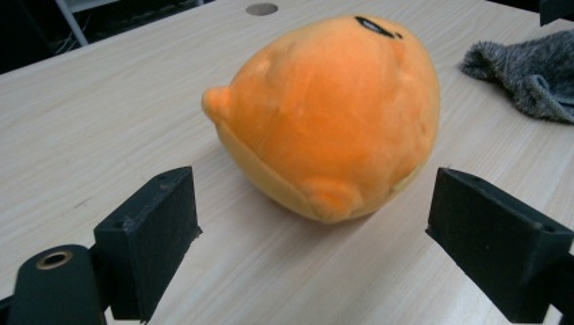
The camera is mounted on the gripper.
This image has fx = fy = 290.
Work out how far the spot at column 483, row 232 is from the camera's viewpoint. Answer in mm. Reply in plain English.
=> Seen from the camera, the spot at column 483, row 232 lies at a depth of 77 mm.
Could you figure out which of the spot at column 293, row 75 and the spot at column 559, row 153 is farther away? Reply in plain English.
=> From the camera's viewpoint, the farther of the spot at column 293, row 75 and the spot at column 559, row 153 is the spot at column 559, row 153.
Say which is nearer to the lens: the spot at column 94, row 264 or the spot at column 332, row 77. Reply in plain English.
=> Comparing how far the spot at column 94, row 264 and the spot at column 332, row 77 are from the camera, the nearer is the spot at column 94, row 264.
How far back from the lens is the spot at column 320, row 213 (mm)? Reply in plain English.
=> Seen from the camera, the spot at column 320, row 213 lies at a depth of 143 mm.
The spot at column 274, row 184 — depth (mm)? Reply in plain English.
=> The picture puts the spot at column 274, row 184 at a depth of 157 mm.
